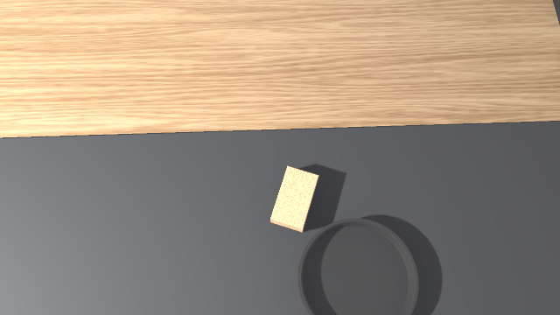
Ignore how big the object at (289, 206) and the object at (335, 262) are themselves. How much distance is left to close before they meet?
12mm.
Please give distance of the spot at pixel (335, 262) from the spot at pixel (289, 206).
75mm.
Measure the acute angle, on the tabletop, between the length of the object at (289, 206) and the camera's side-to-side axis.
72°.
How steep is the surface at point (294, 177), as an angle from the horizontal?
0°.
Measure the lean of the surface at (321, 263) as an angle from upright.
90°.
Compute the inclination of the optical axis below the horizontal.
72°.
